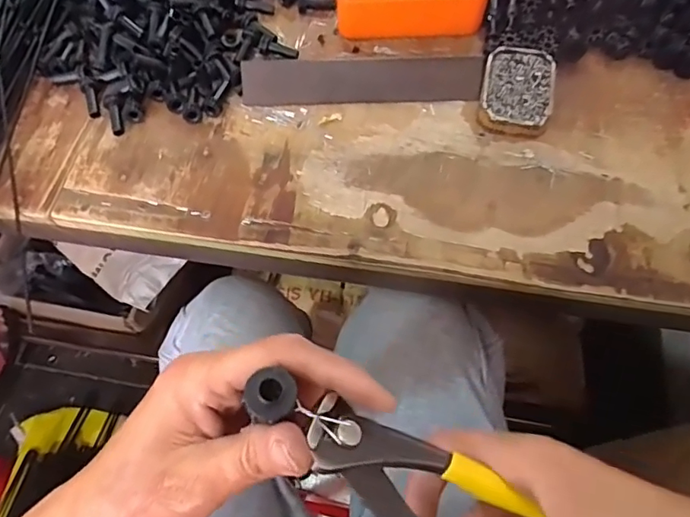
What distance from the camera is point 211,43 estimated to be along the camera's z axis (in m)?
0.502

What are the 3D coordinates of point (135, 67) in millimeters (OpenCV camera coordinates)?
(-193, -176, 479)

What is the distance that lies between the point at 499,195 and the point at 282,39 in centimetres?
26.4

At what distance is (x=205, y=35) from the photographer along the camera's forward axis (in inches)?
19.78

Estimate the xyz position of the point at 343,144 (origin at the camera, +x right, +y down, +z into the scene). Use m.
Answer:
(-0.001, -0.102, 0.466)

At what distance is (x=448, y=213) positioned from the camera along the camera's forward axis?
17.10 inches

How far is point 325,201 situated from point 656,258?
0.871 feet

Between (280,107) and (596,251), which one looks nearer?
(596,251)

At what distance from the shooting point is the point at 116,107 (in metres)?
0.472

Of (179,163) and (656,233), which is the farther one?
(179,163)

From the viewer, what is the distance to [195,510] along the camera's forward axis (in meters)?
0.202

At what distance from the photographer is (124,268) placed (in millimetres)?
884

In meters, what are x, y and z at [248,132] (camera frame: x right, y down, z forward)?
(-0.088, -0.114, 0.473)

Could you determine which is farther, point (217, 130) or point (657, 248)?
point (217, 130)

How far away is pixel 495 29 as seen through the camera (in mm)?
510

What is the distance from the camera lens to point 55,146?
18.47 inches

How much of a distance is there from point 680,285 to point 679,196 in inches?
3.17

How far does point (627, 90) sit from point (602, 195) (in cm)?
12.1

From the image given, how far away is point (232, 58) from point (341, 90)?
11.2 centimetres

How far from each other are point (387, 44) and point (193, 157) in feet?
0.717

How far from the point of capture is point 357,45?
1.682 feet
